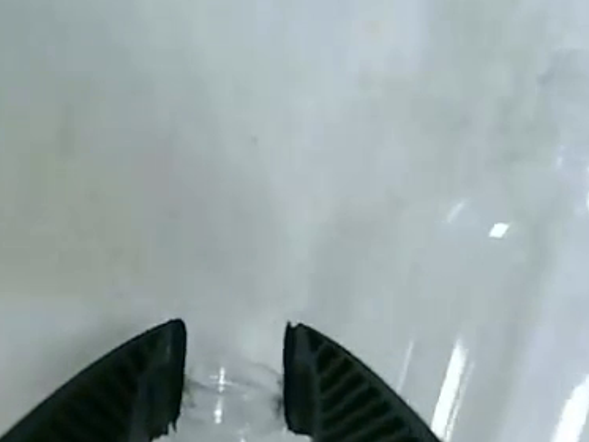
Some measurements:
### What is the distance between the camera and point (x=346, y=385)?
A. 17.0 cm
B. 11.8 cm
B

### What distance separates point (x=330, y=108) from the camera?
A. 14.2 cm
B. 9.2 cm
A

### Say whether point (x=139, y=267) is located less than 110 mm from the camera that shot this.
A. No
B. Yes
A

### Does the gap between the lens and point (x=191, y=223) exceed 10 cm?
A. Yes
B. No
A

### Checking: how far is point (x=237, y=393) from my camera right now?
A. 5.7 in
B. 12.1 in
A

